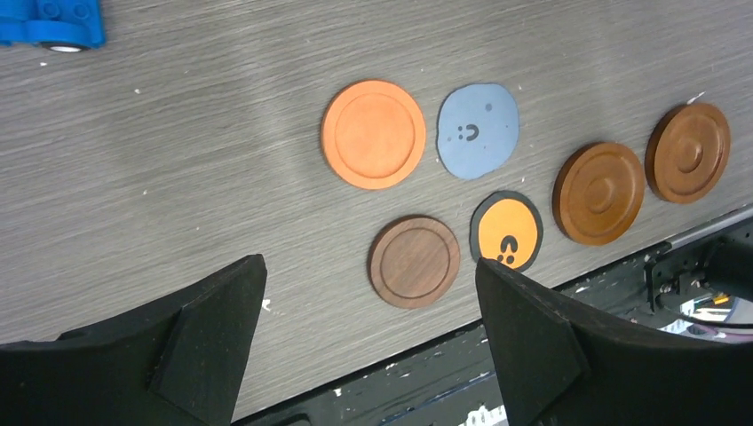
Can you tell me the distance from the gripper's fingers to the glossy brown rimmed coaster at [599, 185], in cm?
34.4 centimeters
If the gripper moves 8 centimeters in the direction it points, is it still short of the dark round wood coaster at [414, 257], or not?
yes
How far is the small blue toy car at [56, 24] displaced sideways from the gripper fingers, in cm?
18.8 centimeters to the left
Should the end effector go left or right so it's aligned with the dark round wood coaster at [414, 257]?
right
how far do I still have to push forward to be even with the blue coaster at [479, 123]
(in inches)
8.0 inches
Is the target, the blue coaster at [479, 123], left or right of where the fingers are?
right
